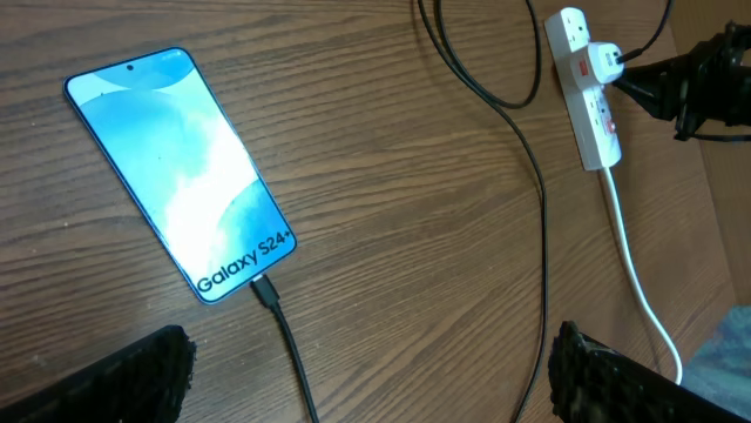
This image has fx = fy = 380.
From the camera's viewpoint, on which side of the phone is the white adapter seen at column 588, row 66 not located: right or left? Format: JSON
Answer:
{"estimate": "left"}
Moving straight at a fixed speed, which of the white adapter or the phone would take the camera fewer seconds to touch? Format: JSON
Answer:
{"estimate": "the phone"}
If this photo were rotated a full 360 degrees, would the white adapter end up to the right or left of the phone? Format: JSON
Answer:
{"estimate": "right"}
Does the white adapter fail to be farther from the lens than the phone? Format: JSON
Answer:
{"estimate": "no"}
